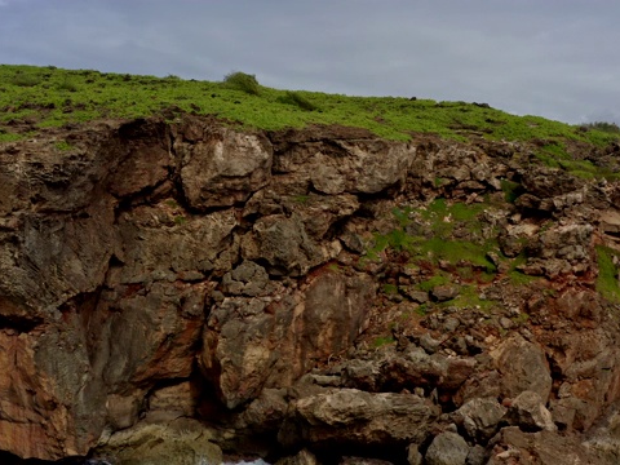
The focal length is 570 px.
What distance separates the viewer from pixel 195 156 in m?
20.1

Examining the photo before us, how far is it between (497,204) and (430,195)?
2.81 m

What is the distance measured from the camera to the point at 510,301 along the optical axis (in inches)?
835

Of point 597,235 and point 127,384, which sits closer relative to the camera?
point 127,384

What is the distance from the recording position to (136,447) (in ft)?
61.9

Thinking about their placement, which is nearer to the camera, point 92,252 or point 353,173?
point 92,252

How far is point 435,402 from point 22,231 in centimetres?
1395

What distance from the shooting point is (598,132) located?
101 feet

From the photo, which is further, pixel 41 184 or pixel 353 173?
pixel 353 173

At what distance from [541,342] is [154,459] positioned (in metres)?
14.0

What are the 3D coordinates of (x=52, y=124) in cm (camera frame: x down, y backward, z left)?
(-366, -1890, 874)

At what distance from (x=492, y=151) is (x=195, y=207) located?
14.1 m

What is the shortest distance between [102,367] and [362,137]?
12.9 metres

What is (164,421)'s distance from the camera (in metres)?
19.6

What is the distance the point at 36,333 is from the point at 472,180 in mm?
18296

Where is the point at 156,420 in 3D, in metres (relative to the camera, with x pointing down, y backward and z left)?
(6.54, -19.57, 5.33)

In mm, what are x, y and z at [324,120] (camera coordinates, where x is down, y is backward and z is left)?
(-4844, -24695, -633)

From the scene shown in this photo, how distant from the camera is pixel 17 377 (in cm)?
1625

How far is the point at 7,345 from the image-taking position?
16206 millimetres

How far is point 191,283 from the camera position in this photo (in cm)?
1977

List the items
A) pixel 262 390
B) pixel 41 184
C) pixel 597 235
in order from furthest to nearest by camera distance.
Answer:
1. pixel 597 235
2. pixel 262 390
3. pixel 41 184

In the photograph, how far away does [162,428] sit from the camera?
19.4 meters

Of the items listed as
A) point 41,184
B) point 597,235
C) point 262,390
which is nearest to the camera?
point 41,184
